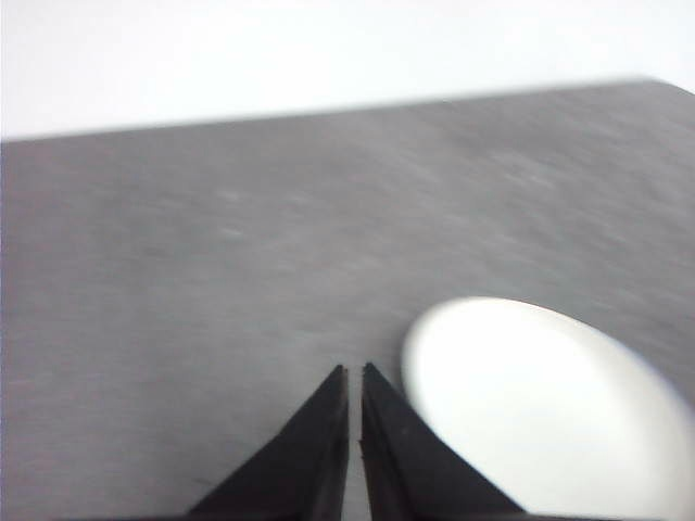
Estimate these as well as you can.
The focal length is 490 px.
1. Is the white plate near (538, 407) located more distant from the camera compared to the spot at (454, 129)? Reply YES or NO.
NO
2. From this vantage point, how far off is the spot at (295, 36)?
Close to 27.3 inches.
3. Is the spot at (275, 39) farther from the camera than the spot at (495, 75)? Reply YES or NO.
NO
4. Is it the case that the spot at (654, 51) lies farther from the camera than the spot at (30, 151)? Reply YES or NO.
YES
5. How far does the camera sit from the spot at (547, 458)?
Around 14.1 inches.
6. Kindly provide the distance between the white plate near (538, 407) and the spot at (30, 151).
~26.1 inches
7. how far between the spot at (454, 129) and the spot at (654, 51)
Roughly 20.7 inches in a straight line.
